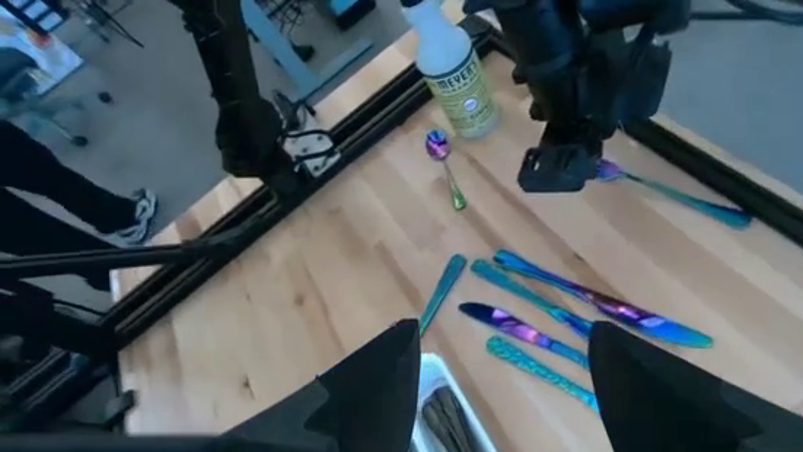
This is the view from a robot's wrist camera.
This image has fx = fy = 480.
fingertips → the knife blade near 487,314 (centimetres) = 39.1
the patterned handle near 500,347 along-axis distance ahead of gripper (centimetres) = 31.8
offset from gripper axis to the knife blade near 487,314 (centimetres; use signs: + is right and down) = (1.3, 17.2)
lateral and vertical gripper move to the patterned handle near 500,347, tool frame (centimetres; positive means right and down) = (2.5, 19.3)
